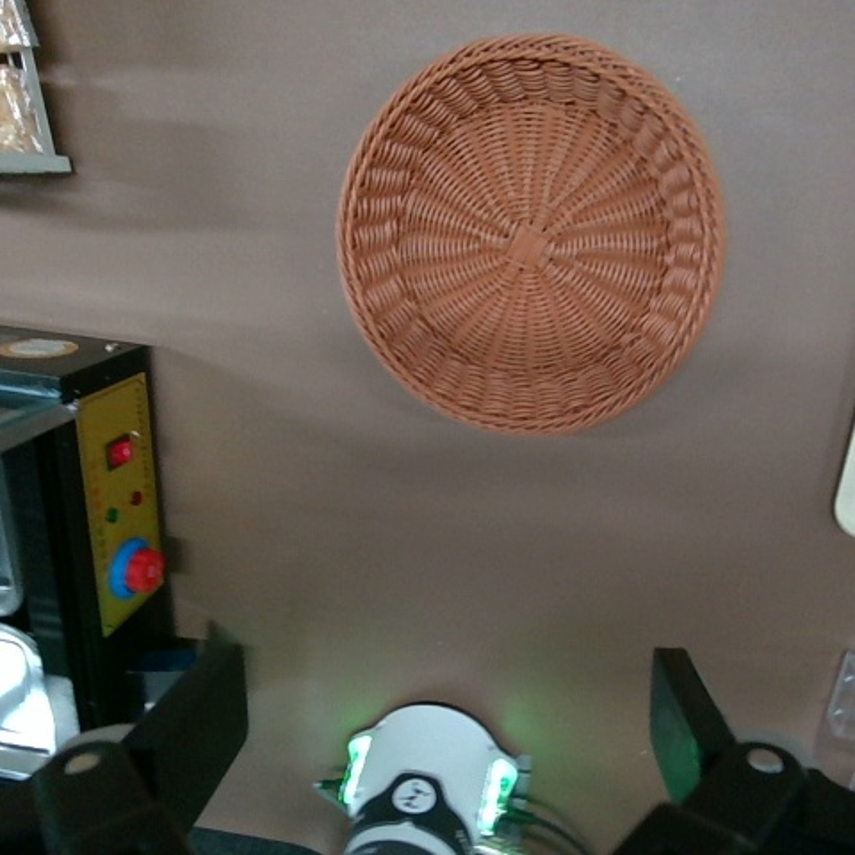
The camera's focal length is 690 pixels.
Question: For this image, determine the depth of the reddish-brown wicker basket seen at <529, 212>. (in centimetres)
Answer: ~55.1 cm.

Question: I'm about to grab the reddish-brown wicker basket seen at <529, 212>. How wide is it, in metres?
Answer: ~0.287 m.

